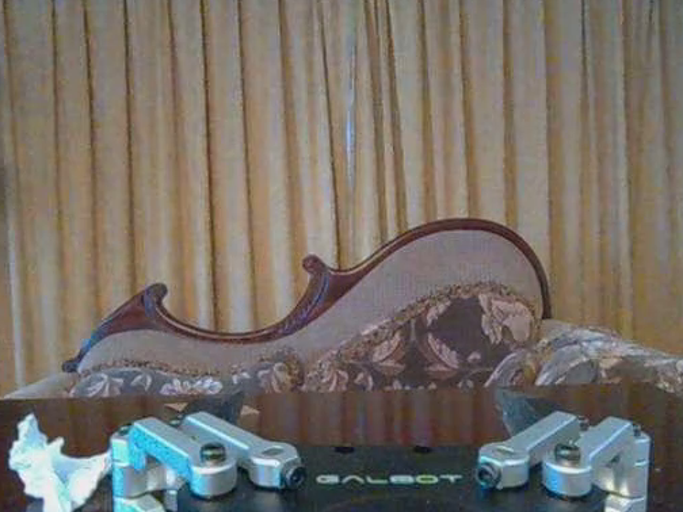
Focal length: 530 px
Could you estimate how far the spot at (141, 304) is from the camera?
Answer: 184.3 centimeters.
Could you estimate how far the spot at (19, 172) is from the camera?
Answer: 239.6 centimeters.
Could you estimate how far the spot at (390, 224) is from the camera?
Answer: 235.5 centimeters.
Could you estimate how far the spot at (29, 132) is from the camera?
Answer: 239.2 centimeters.
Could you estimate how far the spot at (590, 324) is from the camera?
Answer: 235.1 centimeters.
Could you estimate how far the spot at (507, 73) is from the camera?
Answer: 235.8 centimeters.
